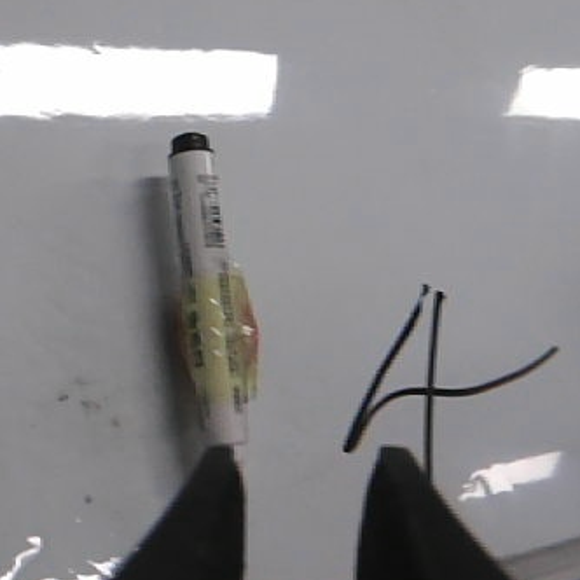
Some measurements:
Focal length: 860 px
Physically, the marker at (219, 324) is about 10.5cm in length.
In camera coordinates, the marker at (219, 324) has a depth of 28.0cm.
